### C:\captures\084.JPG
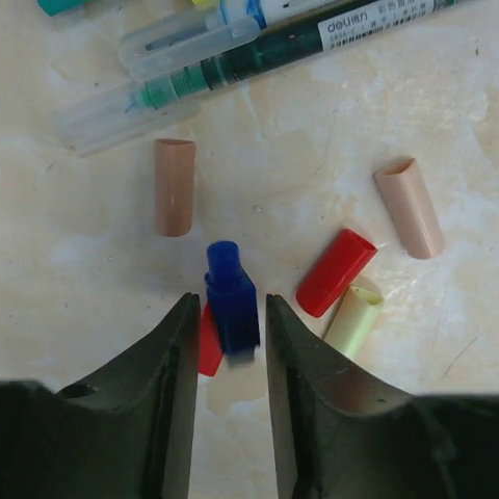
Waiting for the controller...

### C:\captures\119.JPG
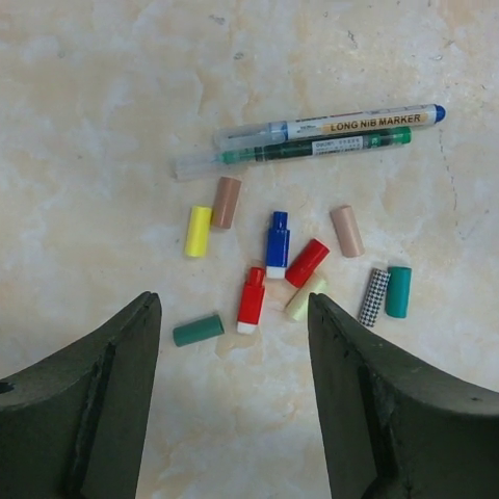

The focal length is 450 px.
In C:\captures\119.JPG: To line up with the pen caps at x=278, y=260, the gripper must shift right.
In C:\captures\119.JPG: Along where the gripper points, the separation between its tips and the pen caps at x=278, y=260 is 3 in.
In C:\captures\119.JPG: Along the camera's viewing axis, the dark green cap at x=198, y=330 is 11 in out.
